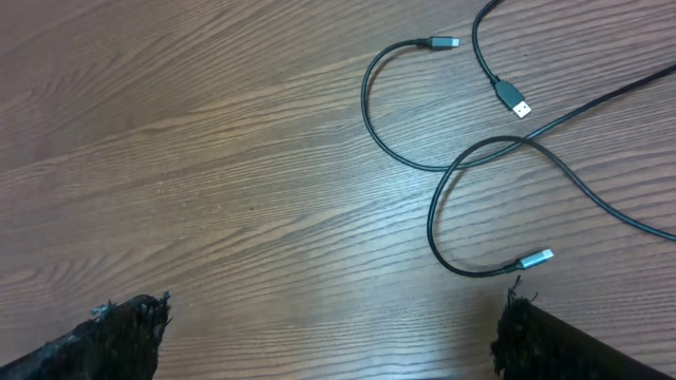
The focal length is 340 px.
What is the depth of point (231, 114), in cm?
42.7
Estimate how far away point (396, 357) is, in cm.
34.6
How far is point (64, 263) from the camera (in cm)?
49.3
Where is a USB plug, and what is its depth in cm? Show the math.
Position in the image: (510, 95)
Edge pixels: (496, 82), (527, 113)
Apparent span = sqrt((527 - 496)**2 + (113 - 82)**2) = 44 px
Real span ~ 4.1 cm
Depth = focal length * real span / apparent span = 340 * 4.1 / 44 = 31.7 cm
